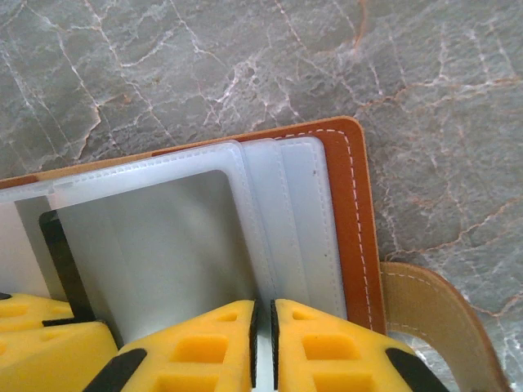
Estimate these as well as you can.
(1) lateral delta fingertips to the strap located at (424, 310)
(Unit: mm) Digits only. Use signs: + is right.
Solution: +43
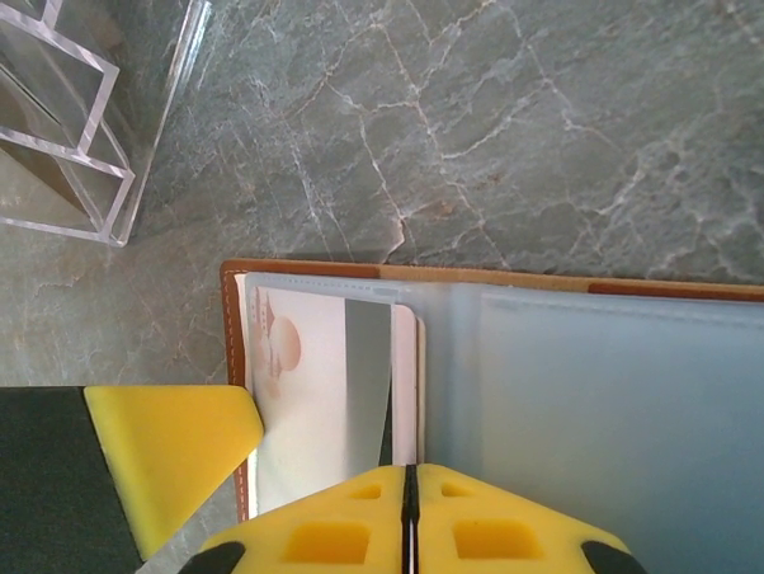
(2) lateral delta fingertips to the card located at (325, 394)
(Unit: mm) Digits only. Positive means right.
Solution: -19
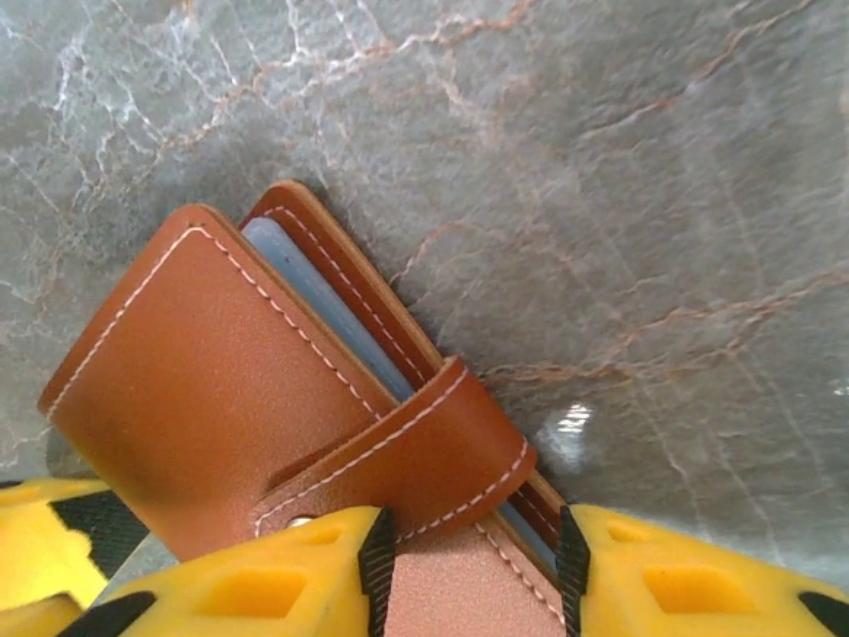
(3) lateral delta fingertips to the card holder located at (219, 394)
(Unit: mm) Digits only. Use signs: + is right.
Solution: -42
